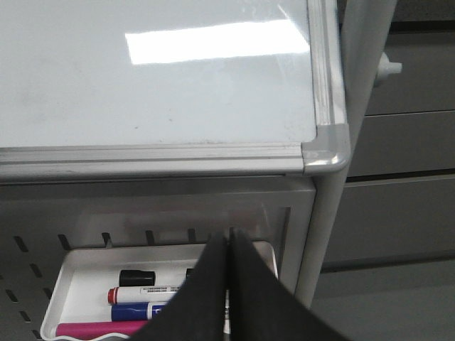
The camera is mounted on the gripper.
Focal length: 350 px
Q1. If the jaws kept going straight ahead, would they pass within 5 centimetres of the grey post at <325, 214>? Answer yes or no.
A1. No

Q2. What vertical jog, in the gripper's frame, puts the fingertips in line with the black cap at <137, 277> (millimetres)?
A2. Down by 145 millimetres

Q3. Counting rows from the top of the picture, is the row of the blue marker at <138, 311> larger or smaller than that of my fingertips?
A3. Larger

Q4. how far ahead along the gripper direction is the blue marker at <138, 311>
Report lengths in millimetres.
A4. 141 millimetres

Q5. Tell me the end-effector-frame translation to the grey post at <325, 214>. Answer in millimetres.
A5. Right by 83 millimetres; down by 74 millimetres; forward by 164 millimetres

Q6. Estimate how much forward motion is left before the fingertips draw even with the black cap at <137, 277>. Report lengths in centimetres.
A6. 17.2 centimetres

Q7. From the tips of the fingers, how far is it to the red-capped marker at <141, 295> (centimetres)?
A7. 22.8 centimetres

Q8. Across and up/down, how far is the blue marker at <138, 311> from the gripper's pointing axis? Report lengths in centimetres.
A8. Left by 7.7 centimetres; down by 15.5 centimetres

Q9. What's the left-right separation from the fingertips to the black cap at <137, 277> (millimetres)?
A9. Left by 85 millimetres

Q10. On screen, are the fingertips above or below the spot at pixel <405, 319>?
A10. Above

